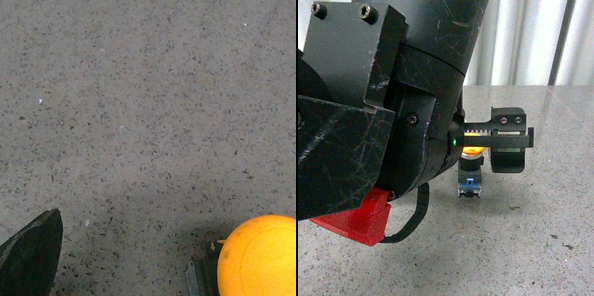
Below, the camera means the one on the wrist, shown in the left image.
If I'm the end effector, what's the offset to the round yellow cap near <284, 276> from my fingertips in cm?
2.4 cm to the right / 0.1 cm down / 2.2 cm back
